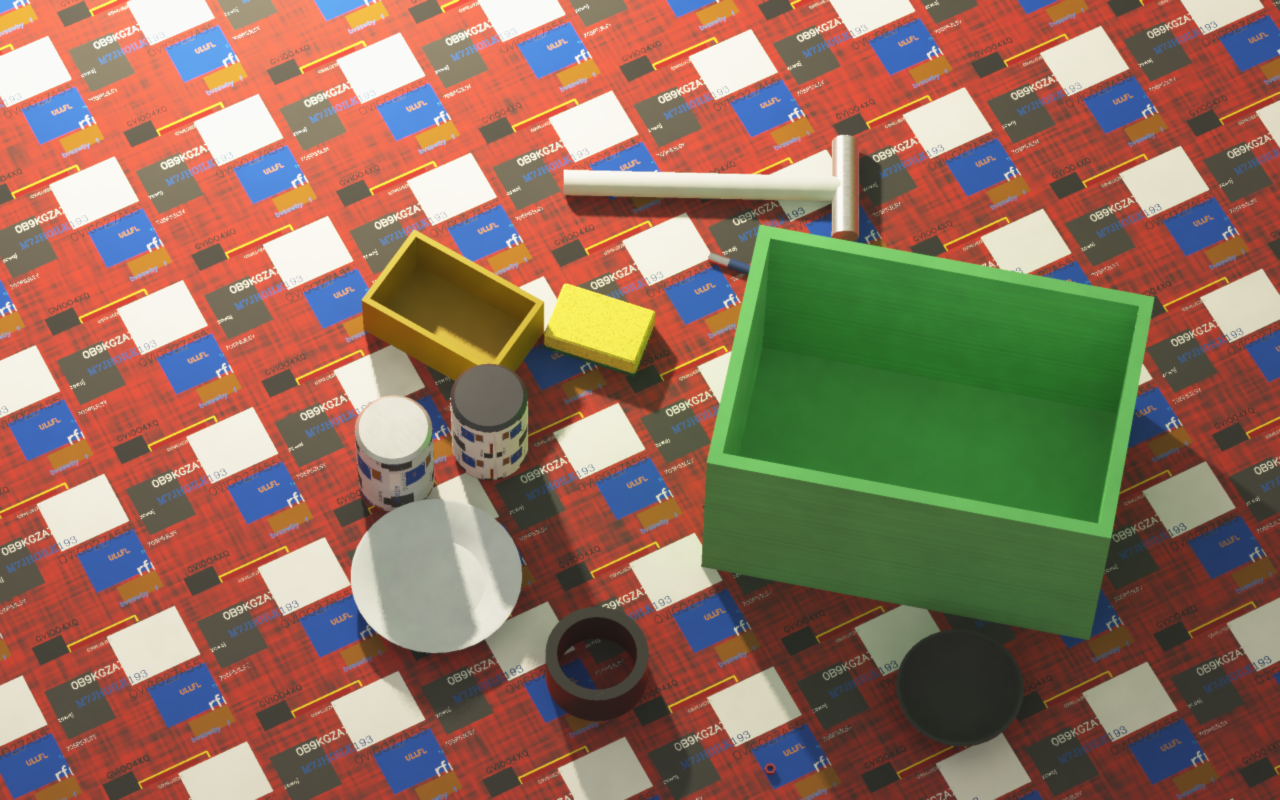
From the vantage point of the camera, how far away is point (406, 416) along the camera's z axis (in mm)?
4917

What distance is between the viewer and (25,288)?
5.103 metres

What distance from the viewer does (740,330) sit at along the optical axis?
4.841 meters

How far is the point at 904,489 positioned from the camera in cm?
476.4

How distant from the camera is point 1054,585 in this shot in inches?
190.99

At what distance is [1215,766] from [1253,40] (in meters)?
0.813

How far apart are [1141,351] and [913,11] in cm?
59.0

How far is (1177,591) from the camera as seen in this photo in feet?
16.285

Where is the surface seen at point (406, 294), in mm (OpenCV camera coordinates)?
(-231, -105, 5102)

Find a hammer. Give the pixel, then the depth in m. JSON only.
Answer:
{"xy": [741, 186], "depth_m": 5.141}

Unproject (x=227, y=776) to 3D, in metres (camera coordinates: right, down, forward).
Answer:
(-0.389, 0.356, 4.859)

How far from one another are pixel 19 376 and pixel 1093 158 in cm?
109.8

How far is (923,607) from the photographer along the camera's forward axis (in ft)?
16.236

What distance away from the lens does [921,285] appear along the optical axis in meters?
4.908

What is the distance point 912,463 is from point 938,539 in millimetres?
217
